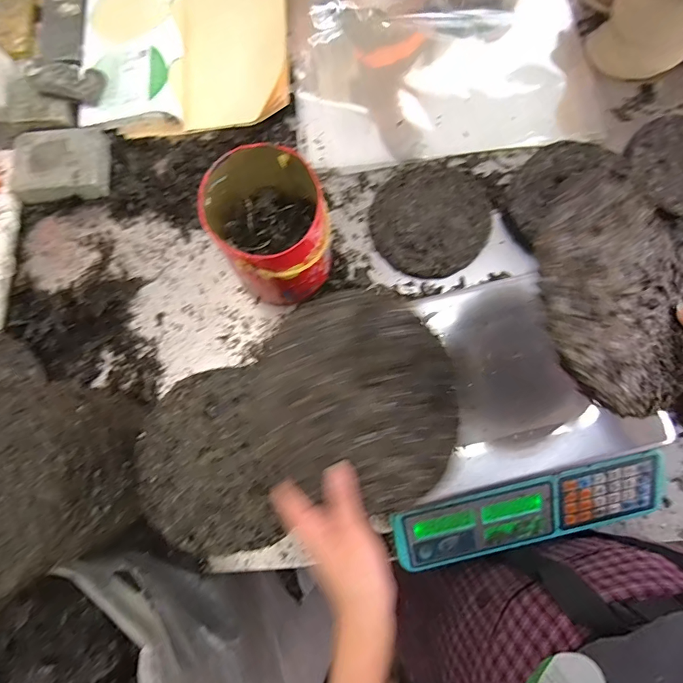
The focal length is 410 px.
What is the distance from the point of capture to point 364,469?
0.367 metres

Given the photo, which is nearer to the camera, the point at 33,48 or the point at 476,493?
the point at 476,493

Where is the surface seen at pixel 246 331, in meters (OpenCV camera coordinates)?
(-0.159, -0.017, 0.683)

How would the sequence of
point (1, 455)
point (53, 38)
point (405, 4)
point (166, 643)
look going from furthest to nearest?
1. point (405, 4)
2. point (53, 38)
3. point (166, 643)
4. point (1, 455)

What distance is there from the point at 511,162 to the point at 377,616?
74.8 cm

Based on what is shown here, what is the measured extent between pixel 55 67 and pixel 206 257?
0.448 meters

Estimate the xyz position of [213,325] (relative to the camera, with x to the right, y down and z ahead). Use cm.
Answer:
(-21.4, -2.7, 68.5)

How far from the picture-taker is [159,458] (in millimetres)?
457

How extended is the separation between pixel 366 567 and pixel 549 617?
171 millimetres

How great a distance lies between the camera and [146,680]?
0.418 metres

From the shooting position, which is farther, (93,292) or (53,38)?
(53,38)

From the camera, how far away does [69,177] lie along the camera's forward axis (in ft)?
2.334

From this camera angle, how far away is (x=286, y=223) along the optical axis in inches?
24.56

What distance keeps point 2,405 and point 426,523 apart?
45.8 cm

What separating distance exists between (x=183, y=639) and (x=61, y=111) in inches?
34.58

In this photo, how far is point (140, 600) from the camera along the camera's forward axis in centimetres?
48.6

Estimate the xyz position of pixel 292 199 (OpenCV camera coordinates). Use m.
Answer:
(-0.079, -0.227, 0.657)

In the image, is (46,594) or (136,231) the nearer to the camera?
(46,594)

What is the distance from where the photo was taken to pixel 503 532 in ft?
1.610

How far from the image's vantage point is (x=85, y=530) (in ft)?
1.378

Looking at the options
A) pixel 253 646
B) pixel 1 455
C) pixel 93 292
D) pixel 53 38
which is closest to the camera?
pixel 1 455

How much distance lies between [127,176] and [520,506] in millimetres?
830

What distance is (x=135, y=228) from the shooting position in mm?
736
